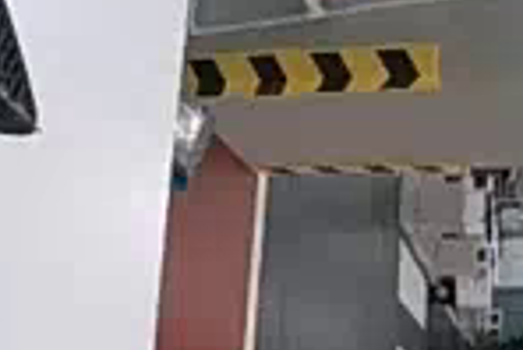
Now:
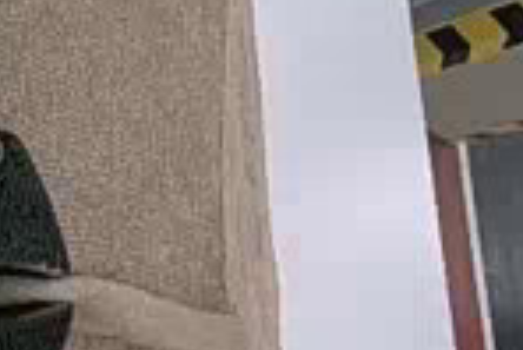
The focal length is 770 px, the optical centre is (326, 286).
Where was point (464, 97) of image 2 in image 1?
[272, 129]
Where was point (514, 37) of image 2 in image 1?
[328, 83]
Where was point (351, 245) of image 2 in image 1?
[69, 139]
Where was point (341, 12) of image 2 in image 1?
out of view
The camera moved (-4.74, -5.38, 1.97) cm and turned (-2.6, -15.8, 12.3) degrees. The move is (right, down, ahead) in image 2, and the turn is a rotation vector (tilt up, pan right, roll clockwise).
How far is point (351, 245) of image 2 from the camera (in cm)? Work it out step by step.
Match in image 1: (69, 139)
Lens distortion: small
With the camera's turn undone = (69, 139) rotated by (2.6, 15.8, -12.3) degrees = (260, 145)
Shift in y = 145 - 245 = -100 px
Pixels from centre = 145 - 286 = -141 px
Depth = (focal length * move down - pixels from centre * move ahead) / shift = (770 * (-5.38) - (-141) * 1.97) / (-100) = (-4142.6 - (-277.77)) / (-100) = -3864.83 / (-100) = 38.6 cm
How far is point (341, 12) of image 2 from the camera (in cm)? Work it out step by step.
Match in image 1: out of view, so can't triangulate
Estimated depth: about 41.3 cm
